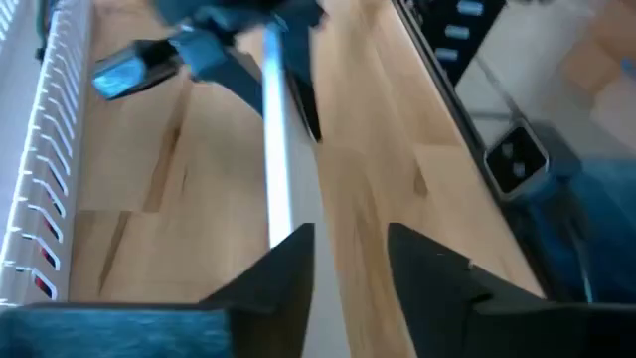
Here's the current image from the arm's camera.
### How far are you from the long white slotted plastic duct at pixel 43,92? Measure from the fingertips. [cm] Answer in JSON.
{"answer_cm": 18.4}

